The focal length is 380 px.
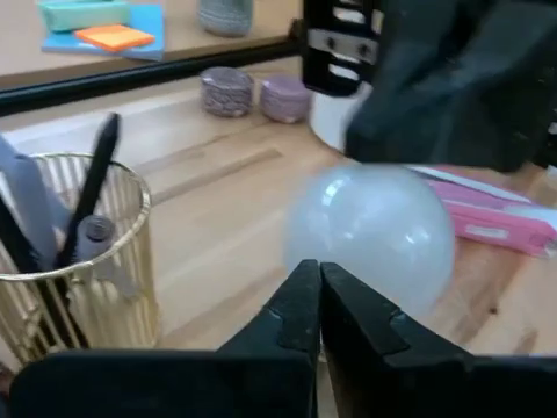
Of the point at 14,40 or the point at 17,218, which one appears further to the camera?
the point at 14,40

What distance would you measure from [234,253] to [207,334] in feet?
0.231

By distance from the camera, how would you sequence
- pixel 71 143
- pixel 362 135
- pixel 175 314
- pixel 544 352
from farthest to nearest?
pixel 71 143 → pixel 544 352 → pixel 175 314 → pixel 362 135

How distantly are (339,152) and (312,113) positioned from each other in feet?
0.183

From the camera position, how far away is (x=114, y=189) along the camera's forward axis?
0.602 ft

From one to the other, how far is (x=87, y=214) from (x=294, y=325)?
14.7 cm

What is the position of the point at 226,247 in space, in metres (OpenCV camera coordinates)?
(-0.040, 0.030, 0.290)

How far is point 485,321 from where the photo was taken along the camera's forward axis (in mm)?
280

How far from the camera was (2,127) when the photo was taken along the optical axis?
35.5 cm

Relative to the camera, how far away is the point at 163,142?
382 mm

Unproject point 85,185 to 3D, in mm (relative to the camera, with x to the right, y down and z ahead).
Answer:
(-91, -11, 176)

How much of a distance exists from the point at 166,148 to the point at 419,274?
308 mm

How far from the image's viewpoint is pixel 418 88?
4.77 inches

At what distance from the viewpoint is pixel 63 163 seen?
0.181m

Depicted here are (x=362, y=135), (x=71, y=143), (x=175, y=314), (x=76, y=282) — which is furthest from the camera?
(x=71, y=143)

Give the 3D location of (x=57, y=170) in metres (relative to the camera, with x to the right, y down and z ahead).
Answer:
(-0.109, -0.019, 0.182)

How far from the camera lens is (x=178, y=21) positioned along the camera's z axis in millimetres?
639

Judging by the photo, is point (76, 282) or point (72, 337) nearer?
point (76, 282)

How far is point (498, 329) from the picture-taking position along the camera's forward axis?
277 millimetres

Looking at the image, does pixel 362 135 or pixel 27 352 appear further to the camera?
pixel 27 352

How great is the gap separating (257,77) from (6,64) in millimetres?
310

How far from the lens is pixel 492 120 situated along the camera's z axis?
0.440 feet

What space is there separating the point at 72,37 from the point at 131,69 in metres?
0.130
